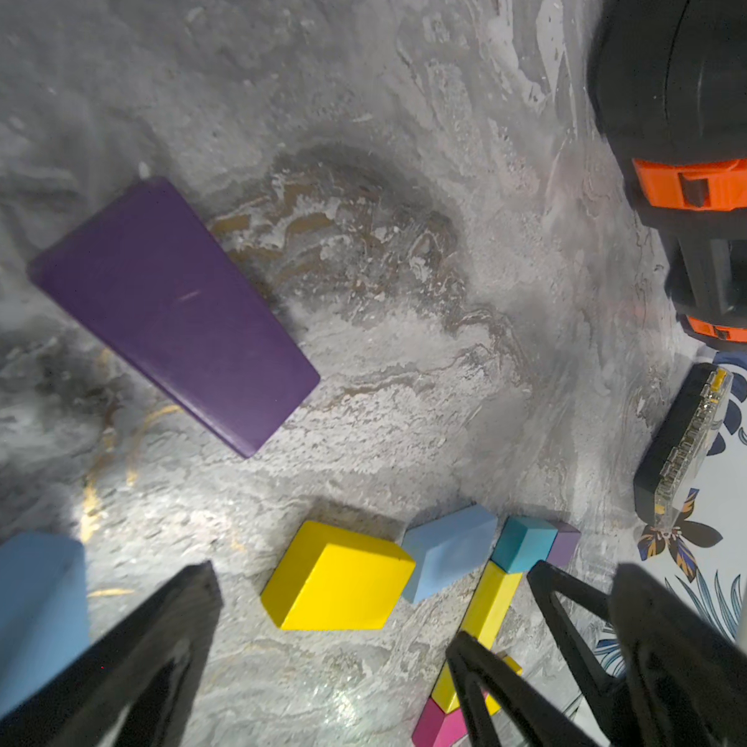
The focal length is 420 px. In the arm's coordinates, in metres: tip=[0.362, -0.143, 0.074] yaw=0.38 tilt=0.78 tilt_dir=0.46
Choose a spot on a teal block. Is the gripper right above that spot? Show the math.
Teal block: pixel (528, 535)
Where the gripper would land: (279, 462)
Gap right in the picture ≈ 0.150 m
Gap up in the picture ≈ -0.126 m
Picture right, in the arm's axes = (cos(yaw), sin(yaw)) = (cos(0.38), sin(0.38)) = (0.929, 0.371)
Picture up, in the arm's axes = (-sin(yaw), cos(yaw)) = (-0.371, 0.929)
Move = gap right * picture right + gap up * picture up = 0.150 * (0.929, 0.371) + (-0.126) * (-0.371, 0.929) = (0.186, -0.061) m
Goal = tip + move = (0.362, -0.143) + (0.186, -0.061) = (0.548, -0.204) m
Length of the move = sqrt(0.186^2 + (-0.061)^2) = 0.196 m
Lined up (within 0.02 m)? 0.196 >= 0.02, so no
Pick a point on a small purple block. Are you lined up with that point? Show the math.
Small purple block: pixel (566, 543)
Where the gripper would land: (279, 462)
Gap right in the picture ≈ 0.215 m
Gap up in the picture ≈ -0.179 m
Picture right, in the arm's axes = (cos(yaw), sin(yaw)) = (cos(0.38), sin(0.38)) = (0.929, 0.371)
Picture up, in the arm's axes = (-sin(yaw), cos(yaw)) = (-0.371, 0.929)
Move = gap right * picture right + gap up * picture up = 0.215 * (0.929, 0.371) + (-0.179) * (-0.371, 0.929) = (0.266, -0.087) m
Goal = tip + move = (0.362, -0.143) + (0.266, -0.087) = (0.628, -0.230) m
Length of the move = sqrt(0.266^2 + (-0.087)^2) = 0.280 m
Lined up (within 0.02 m)? 0.280 >= 0.02, so no
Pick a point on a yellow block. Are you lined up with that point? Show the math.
Yellow block: pixel (337, 582)
Where the gripper would land: (279, 462)
Gap right in the picture ≈ 0.009 m
Gap up in the picture ≈ -0.045 m
Picture right, in the arm's axes = (cos(yaw), sin(yaw)) = (cos(0.38), sin(0.38)) = (0.929, 0.371)
Picture up, in the arm's axes = (-sin(yaw), cos(yaw)) = (-0.371, 0.929)
Move = gap right * picture right + gap up * picture up = 0.009 * (0.929, 0.371) + (-0.045) * (-0.371, 0.929) = (0.025, -0.038) m
Goal = tip + move = (0.362, -0.143) + (0.025, -0.038) = (0.387, -0.181) m
Length of the move = sqrt(0.025^2 + (-0.038)^2) = 0.045 m
Lined up (within 0.02 m)? 0.045 >= 0.02, so no
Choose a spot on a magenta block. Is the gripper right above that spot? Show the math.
Magenta block: pixel (441, 722)
Where the gripper would land: (279, 462)
Gap right in the picture ≈ 0.072 m
Gap up in the picture ≈ -0.217 m
Picture right, in the arm's axes = (cos(yaw), sin(yaw)) = (cos(0.38), sin(0.38)) = (0.929, 0.371)
Picture up, in the arm's axes = (-sin(yaw), cos(yaw)) = (-0.371, 0.929)
Move = gap right * picture right + gap up * picture up = 0.072 * (0.929, 0.371) + (-0.217) * (-0.371, 0.929) = (0.147, -0.175) m
Goal = tip + move = (0.362, -0.143) + (0.147, -0.175) = (0.509, -0.318) m
Length of the move = sqrt(0.147^2 + (-0.175)^2) = 0.229 m
Lined up (within 0.02 m)? 0.229 >= 0.02, so no
